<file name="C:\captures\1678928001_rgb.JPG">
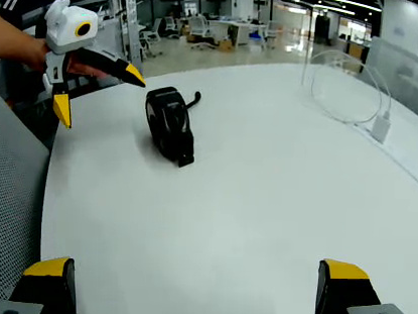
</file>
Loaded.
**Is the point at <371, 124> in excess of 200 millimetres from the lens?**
yes

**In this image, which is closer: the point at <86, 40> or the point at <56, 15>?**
point at <56, 15>

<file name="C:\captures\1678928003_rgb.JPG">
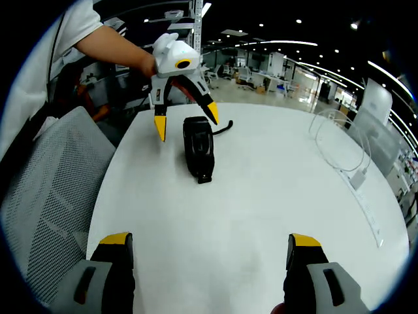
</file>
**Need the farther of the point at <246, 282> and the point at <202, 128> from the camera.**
point at <202, 128>

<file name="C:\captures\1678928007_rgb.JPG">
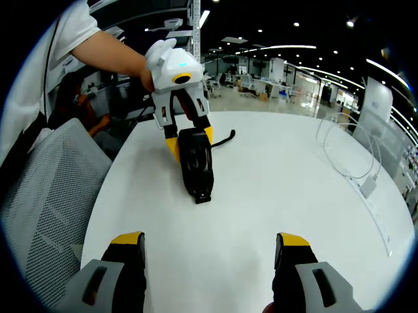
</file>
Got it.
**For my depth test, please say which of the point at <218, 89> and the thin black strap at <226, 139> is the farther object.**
point at <218, 89>

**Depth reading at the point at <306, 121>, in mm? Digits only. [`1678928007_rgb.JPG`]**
511

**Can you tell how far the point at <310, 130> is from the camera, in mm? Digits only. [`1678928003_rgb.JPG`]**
419

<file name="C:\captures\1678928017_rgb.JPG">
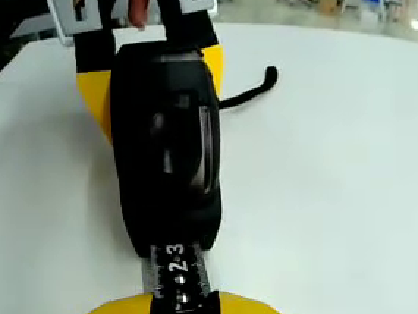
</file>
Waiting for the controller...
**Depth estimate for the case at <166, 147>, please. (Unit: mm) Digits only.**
121

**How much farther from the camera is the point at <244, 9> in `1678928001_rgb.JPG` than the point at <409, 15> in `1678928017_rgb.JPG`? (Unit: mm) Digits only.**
814

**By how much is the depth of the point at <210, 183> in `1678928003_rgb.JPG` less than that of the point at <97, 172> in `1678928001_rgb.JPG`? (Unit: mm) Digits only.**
37

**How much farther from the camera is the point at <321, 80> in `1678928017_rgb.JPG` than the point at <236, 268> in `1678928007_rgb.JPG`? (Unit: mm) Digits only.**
201

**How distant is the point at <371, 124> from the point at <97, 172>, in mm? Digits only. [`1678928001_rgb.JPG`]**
552

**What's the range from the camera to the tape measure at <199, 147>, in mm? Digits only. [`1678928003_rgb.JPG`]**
214

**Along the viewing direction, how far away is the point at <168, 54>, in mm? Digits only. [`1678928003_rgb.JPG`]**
160

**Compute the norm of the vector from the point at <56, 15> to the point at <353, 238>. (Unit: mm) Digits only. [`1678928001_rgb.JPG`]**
476

